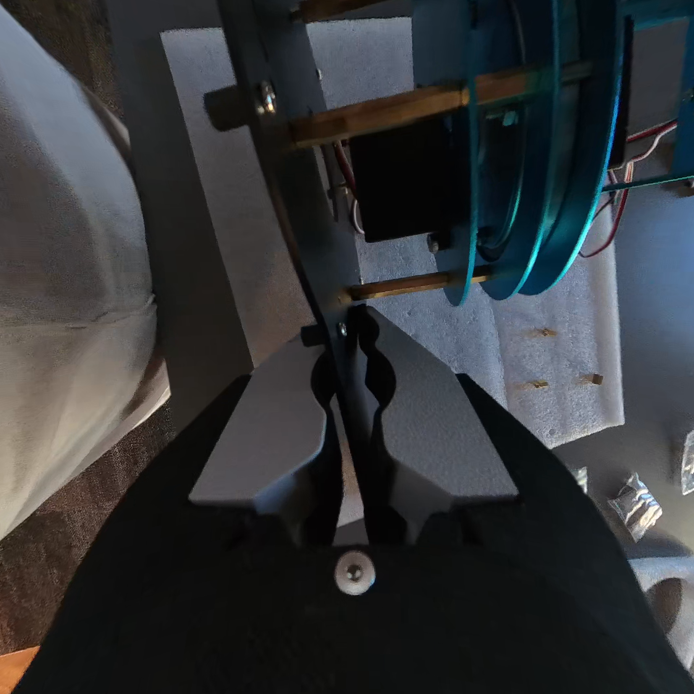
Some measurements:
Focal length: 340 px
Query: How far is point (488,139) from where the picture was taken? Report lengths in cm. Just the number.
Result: 9.6
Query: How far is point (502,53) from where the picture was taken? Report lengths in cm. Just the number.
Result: 8.1
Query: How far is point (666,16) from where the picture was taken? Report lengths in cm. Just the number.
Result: 10.5
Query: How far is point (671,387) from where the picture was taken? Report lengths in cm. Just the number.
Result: 29.3
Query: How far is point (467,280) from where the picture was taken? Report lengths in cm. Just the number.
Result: 10.1
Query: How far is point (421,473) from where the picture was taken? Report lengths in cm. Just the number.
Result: 6.8
